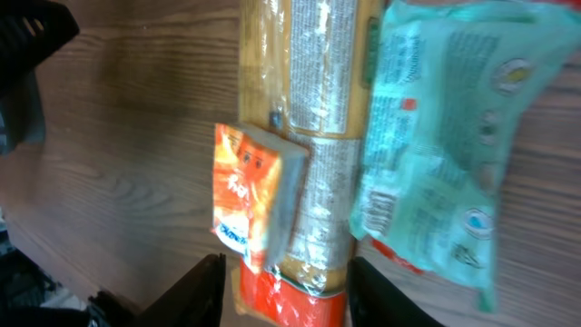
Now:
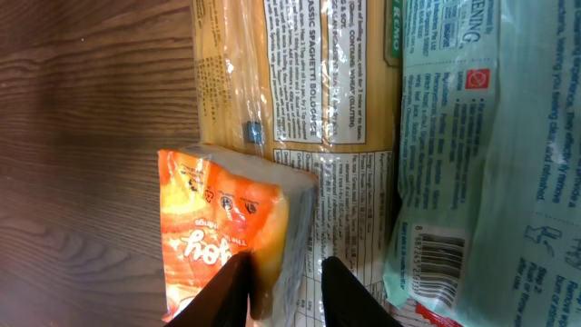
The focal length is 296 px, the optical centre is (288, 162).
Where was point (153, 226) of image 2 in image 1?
[190, 177]
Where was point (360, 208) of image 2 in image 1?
[338, 173]
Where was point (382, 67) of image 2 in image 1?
[359, 89]
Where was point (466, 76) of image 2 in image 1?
[404, 102]
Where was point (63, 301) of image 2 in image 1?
[110, 230]
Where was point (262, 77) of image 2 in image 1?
[285, 86]
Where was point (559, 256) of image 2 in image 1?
[433, 205]
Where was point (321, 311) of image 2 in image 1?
[311, 236]
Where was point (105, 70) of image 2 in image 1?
[162, 54]
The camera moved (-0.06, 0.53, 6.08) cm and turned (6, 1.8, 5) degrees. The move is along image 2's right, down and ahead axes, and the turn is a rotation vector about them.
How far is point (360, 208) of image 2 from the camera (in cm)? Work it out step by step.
Match in image 1: (338, 173)
Lens distortion: small
With the camera's turn undone = (338, 173) rotated by (-6, -1.8, -5) degrees = (331, 200)
Disparity in x = 331 - 360 = -29 px
Pixels from centre = 331 - 288 = 43 px
Depth = (focal length * move right - pixels from centre * move ahead) / disparity = (296 * (-0.06) - 43 * 6.08) / (-29) = (-17.76 - 261.44) / (-29) = -279.2 / (-29) = 9.6 cm
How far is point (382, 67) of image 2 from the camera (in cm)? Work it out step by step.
Match in image 1: (359, 89)
Lens distortion: small
With the camera's turn undone = (359, 89) rotated by (-6, -1.8, -5) degrees = (343, 116)
Disparity in y = 116 - 67 = 49 px
Pixels from centre = 116 - 162 = -46 px
Depth = (focal length * move down - pixels from centre * move ahead) / disparity = (296 * 0.53 - (-46) * 6.08) / 49 = (156.88 - (-279.68)) / 49 = 436.56 / 49 = 8.9 cm
